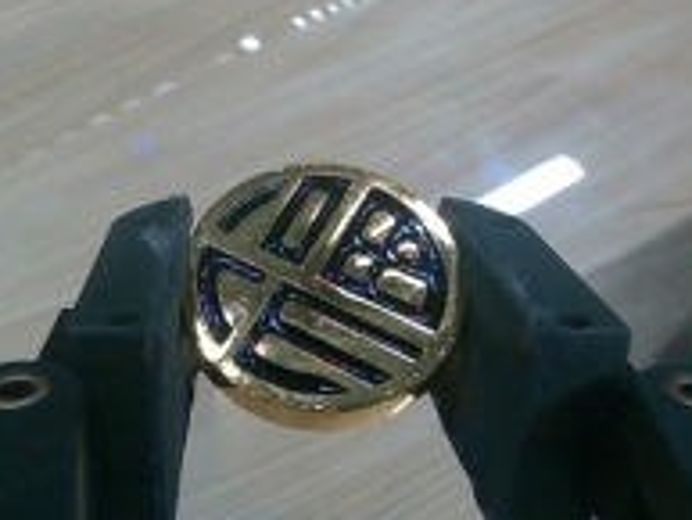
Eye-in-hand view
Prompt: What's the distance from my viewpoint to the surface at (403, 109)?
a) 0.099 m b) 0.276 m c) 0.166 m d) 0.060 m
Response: b) 0.276 m

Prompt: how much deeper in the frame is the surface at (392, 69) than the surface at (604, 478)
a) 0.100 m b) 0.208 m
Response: b) 0.208 m

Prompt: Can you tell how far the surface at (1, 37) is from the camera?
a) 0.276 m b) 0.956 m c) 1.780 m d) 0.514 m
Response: a) 0.276 m

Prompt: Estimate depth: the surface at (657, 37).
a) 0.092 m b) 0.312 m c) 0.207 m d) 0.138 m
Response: b) 0.312 m

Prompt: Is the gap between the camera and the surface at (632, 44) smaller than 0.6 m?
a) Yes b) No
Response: a) Yes

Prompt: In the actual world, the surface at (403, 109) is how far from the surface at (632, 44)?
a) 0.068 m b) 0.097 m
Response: b) 0.097 m

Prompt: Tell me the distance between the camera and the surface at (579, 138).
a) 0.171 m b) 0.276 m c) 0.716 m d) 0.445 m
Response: b) 0.276 m

